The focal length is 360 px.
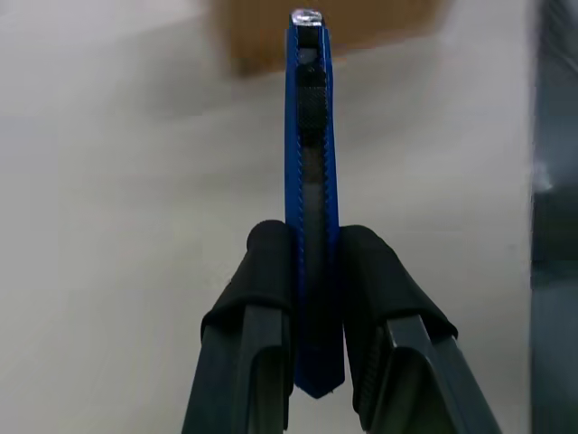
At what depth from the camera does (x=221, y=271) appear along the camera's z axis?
0.546ft

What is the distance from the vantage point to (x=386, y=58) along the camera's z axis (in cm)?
23.5

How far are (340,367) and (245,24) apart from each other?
0.20m

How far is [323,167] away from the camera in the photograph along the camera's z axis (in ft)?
0.33

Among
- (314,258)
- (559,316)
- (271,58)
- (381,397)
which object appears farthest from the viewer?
(271,58)

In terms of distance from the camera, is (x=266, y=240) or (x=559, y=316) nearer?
(x=266, y=240)

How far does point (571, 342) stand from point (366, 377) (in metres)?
0.12

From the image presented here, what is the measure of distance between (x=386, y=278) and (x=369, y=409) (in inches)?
0.97

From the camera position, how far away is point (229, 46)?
0.23 m

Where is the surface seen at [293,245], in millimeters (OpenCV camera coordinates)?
(1, 7, 89)

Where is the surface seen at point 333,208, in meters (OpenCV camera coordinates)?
(0.012, -0.003, 0.095)

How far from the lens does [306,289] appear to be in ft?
0.28

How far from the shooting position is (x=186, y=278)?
0.17 metres

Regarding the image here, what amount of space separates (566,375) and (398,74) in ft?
0.60

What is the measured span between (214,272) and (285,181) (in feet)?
0.27

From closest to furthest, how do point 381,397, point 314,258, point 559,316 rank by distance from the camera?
point 381,397
point 314,258
point 559,316

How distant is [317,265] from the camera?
0.285 ft

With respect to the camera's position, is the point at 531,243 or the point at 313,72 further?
the point at 531,243

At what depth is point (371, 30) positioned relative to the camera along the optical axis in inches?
8.70

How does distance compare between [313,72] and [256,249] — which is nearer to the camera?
[256,249]

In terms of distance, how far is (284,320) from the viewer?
62 millimetres

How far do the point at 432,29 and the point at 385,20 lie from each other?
0.126 feet

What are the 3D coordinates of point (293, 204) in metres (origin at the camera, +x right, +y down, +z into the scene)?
(0.002, -0.004, 0.096)
